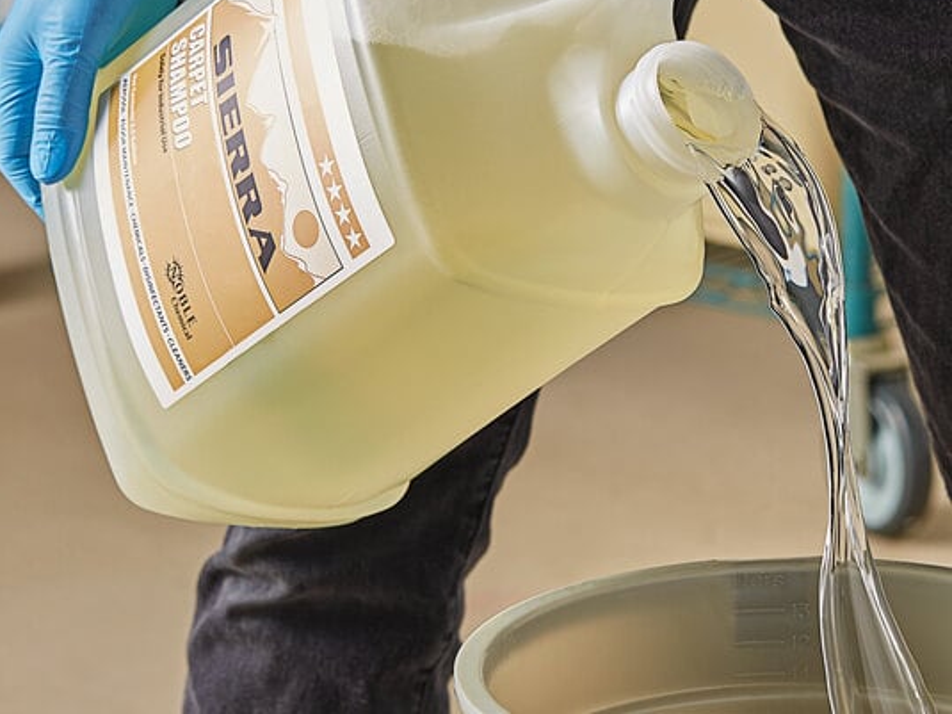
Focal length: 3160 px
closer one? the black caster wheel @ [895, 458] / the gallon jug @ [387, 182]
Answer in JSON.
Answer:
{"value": "gallon jug"}
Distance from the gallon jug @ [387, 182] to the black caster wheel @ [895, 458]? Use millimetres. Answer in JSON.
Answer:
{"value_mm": 1174}
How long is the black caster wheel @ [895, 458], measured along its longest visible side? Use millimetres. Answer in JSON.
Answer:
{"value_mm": 113}
